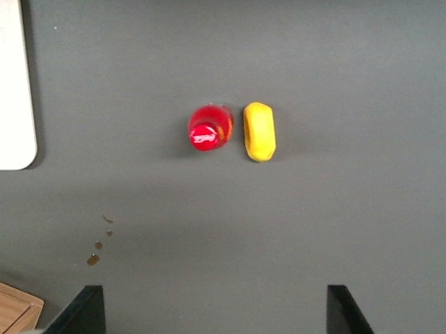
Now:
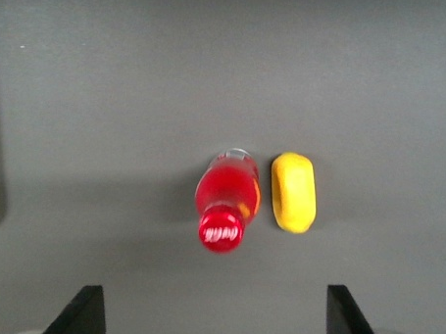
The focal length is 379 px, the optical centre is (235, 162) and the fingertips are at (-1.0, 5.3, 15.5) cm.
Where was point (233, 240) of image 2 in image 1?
[212, 141]
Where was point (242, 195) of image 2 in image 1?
[218, 120]
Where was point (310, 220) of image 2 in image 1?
[271, 151]
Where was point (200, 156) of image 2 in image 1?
[190, 107]
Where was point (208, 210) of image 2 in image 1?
[196, 125]
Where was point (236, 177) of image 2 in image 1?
[215, 112]
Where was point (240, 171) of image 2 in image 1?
[218, 111]
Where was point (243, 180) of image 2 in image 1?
[220, 115]
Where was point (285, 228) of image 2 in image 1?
[253, 157]
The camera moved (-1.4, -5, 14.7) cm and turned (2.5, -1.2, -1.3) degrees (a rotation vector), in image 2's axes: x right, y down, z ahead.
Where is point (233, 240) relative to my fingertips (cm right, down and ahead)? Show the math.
Same point in image 1: (212, 141)
Lens distortion: small
Corrected for the turn = (212, 141) rotated by (-2.5, 1.2, 1.3) degrees = (220, 157)
Shift in y = 157 - 240 = -83 px
Pixels from centre = 157 - 162 = -5 px
Depth = (focal length · move down - pixels from centre · move ahead) / shift = (379 · (-5) - (-5) · 14.7) / (-83) = (-1895 - (-73.5)) / (-83) = -1821.5 / (-83) = 21.9 cm
Right of the camera = (x - centre x) · depth / focal length = (233 - 235) · 21.9 / 379 = -0.1 cm
Down from the camera = (y - centre y) · depth / focal length = (240 - 162) · 21.9 / 379 = 4.5 cm
Offset = (right, down, depth) - fingertips = (-0.1, 4.5, 21.9) - (-1.0, 5.3, 15.5) = (0.9, -0.8, 6.4) cm
Would closing now pinch that exact spot? no
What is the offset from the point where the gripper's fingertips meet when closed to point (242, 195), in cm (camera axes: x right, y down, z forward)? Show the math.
Same point in image 1: (218, 120)
Lens distortion: small
Corrected for the turn = (218, 120) rotated by (-2.5, 1.2, 1.3) degrees = (227, 136)
Shift in y = 136 - 195 = -59 px
Pixels from centre = 136 - 162 = -26 px
Depth = (focal length · move down - pixels from centre · move ahead) / shift = (379 · (-5) - (-26) · 14.7) / (-59) = (-1895 - (-382.2)) / (-59) = -1512.8 / (-59) = 25.6 cm
Right of the camera = (x - centre x) · depth / focal length = (242 - 235) · 25.6 / 379 = 0.5 cm
Down from the camera = (y - centre y) · depth / focal length = (195 - 162) · 25.6 / 379 = 2.2 cm
Offset = (right, down, depth) - fingertips = (0.5, 2.2, 25.6) - (-1.0, 5.3, 15.5) = (1.5, -3.1, 10.1) cm
Would closing now pinch that exact spot? no
